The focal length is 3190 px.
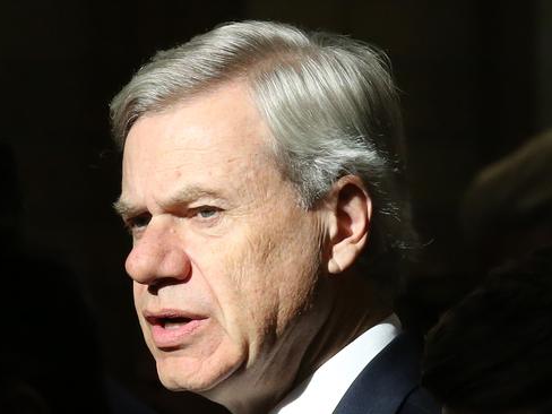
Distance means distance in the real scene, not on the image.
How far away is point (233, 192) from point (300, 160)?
123mm

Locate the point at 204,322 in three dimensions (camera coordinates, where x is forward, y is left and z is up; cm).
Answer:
(517, 12, -19)

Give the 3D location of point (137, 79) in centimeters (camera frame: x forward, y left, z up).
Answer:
(543, 24, 22)

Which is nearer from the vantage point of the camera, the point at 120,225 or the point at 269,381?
the point at 269,381

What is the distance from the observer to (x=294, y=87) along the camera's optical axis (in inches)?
204

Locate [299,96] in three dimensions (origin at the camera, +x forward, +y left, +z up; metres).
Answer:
(5.17, -0.04, 0.18)

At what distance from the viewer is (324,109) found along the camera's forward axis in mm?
5199

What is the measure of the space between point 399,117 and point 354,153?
14.1 inches

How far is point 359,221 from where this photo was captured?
5.31 m

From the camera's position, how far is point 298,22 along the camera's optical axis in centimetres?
735

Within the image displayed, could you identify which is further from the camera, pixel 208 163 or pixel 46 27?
pixel 46 27

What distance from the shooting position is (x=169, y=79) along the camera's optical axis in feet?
17.3

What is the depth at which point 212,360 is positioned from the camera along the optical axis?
16.9ft

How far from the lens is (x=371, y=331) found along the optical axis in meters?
5.42

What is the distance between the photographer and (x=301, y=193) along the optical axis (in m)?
5.19

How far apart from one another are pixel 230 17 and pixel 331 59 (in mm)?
2113

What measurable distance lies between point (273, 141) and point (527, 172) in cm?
241

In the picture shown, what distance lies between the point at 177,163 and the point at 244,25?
0.39 m

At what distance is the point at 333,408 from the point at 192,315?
326 mm

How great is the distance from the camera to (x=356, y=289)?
5406mm

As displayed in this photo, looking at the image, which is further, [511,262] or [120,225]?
[120,225]
